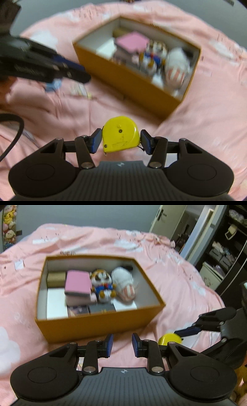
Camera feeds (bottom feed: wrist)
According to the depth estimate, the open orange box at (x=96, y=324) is twenty-three centimetres from the camera.
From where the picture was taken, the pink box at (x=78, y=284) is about twenty-nine centimetres away.
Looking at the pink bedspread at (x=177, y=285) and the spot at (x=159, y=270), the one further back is the spot at (x=159, y=270).
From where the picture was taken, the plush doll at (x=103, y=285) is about thirty-three centimetres away.
